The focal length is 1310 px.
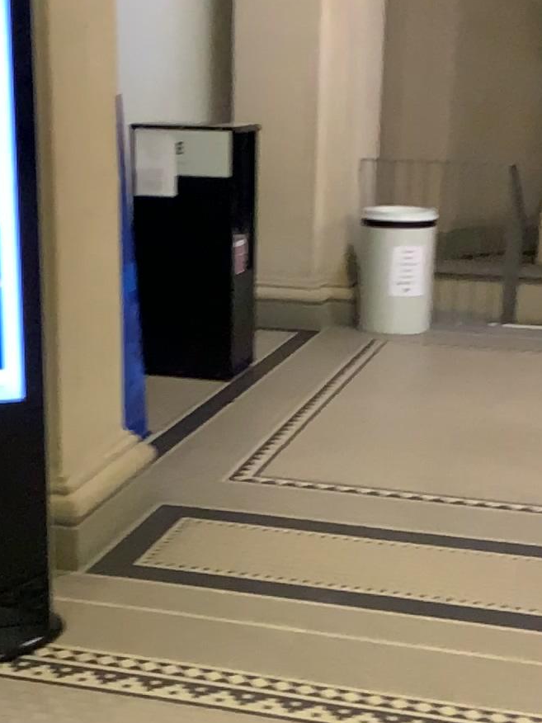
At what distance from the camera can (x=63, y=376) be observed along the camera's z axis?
4.11m

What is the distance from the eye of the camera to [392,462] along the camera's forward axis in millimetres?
4944

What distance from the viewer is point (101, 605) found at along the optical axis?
3.75m

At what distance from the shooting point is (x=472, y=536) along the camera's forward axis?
434cm

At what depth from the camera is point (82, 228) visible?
412 centimetres

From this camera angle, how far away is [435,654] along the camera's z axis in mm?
3498

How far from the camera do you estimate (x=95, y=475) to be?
431 centimetres

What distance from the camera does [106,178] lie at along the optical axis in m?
4.25

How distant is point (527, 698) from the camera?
129 inches
